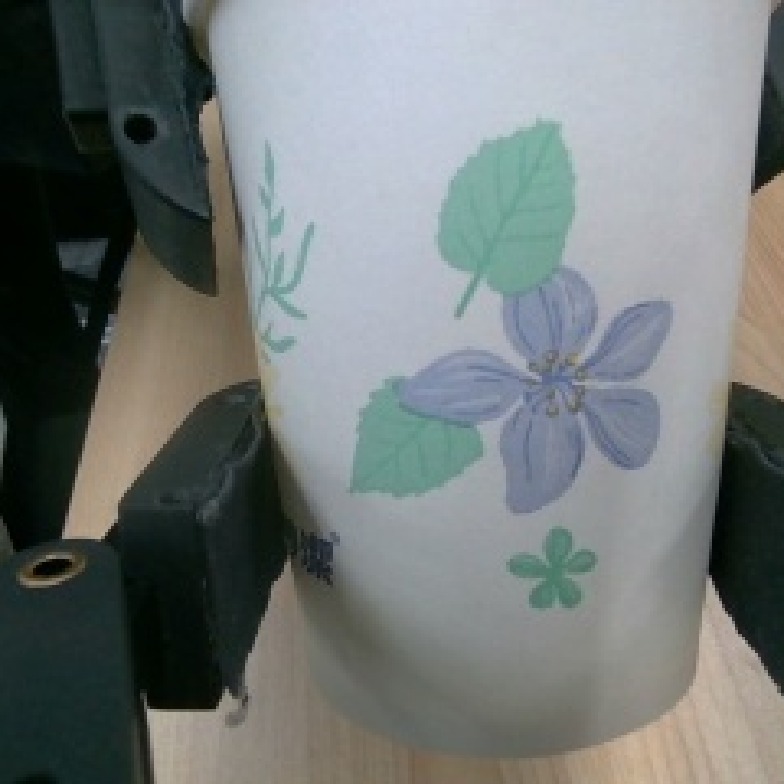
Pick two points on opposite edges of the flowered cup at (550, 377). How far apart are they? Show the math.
True size ~ 5.1 cm
Endpoints: (262, 377), (726, 377)
Size in pixels = 726 - 262 = 464 px
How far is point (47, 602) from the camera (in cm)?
6.1
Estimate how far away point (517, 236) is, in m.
0.064
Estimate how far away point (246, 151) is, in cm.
7.2
